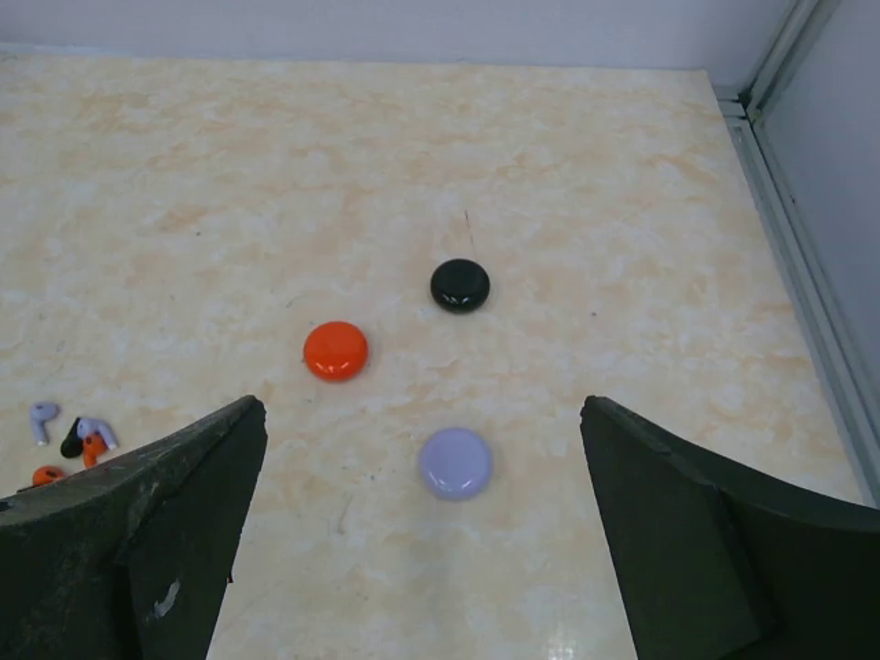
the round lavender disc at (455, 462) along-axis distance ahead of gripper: 8 centimeters
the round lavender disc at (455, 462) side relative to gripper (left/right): Right
